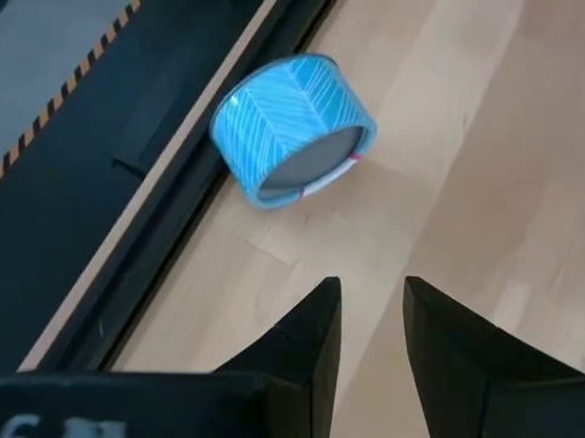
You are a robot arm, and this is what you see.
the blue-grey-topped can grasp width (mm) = 56
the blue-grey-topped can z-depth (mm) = 140
